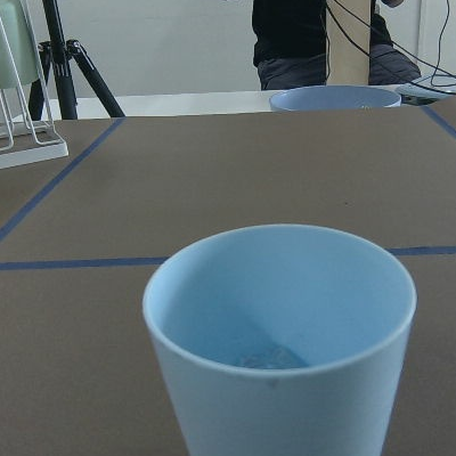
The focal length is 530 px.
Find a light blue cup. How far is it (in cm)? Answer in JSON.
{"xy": [278, 324], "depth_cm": 19.2}
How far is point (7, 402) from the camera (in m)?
0.232
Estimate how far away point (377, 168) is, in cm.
49.0
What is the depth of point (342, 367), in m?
0.123
